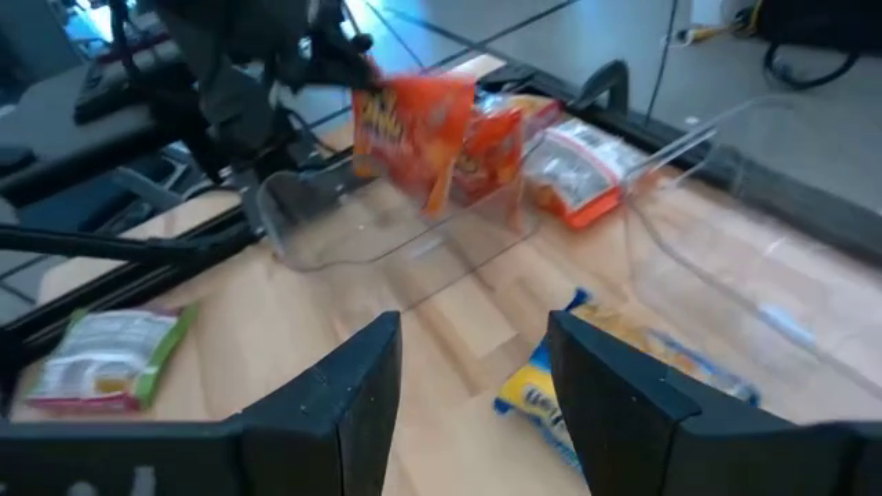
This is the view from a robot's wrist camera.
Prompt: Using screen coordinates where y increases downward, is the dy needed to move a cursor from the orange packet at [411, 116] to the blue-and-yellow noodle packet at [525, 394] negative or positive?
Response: positive

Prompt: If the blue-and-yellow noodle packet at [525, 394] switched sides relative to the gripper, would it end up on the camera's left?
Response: yes

